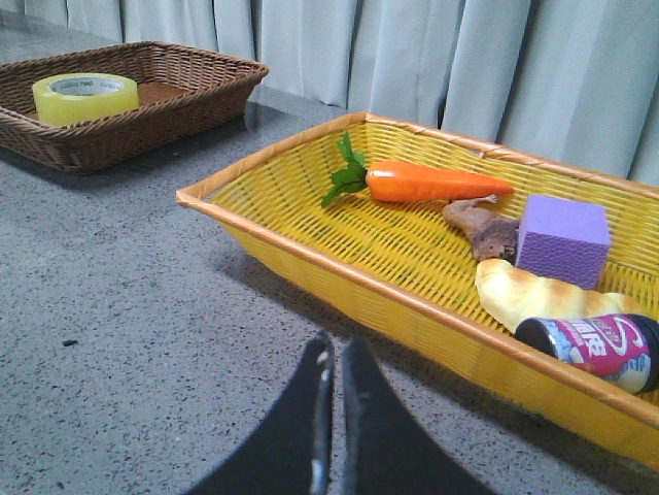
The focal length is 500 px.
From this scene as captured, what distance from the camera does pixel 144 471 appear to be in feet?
0.861

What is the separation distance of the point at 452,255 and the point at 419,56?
0.331 metres

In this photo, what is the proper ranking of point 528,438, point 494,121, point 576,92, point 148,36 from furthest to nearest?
point 148,36 > point 494,121 > point 576,92 > point 528,438

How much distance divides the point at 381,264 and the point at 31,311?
0.264 m

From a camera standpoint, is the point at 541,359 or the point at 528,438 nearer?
the point at 541,359

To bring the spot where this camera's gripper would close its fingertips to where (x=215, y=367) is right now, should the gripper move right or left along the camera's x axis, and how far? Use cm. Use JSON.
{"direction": "left", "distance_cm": 7.6}

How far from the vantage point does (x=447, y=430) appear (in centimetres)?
30.1

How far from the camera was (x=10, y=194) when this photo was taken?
1.596 ft

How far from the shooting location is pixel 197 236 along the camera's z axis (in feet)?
1.485

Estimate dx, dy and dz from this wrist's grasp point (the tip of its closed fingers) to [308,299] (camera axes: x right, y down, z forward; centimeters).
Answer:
(-2.0, 1.7, 27.2)

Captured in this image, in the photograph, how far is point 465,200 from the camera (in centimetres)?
48.0

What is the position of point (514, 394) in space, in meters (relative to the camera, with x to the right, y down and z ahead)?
(0.105, 0.091, 0.294)

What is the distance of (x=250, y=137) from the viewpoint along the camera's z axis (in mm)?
661

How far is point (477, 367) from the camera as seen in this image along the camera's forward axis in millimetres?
294

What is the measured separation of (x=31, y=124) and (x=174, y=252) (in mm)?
189

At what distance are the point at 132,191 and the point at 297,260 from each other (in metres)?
0.258

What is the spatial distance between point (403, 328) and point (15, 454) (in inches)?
8.77

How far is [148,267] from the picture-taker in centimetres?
40.8

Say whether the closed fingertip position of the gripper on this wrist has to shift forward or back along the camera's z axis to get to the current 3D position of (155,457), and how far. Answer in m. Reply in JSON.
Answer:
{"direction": "forward", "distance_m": 0.152}

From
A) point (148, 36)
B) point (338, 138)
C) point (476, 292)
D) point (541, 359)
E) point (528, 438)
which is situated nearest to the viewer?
point (541, 359)

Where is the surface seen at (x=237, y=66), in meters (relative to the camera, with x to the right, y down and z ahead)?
(-0.136, -0.242, 0.719)

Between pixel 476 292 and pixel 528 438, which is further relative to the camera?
pixel 476 292

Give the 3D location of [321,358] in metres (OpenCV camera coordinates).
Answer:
(-0.002, 0.024, 0.100)

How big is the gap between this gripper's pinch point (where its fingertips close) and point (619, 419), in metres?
0.193

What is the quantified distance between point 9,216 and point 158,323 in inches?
8.26

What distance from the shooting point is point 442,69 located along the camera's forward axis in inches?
26.22

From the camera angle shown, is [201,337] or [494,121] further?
[494,121]
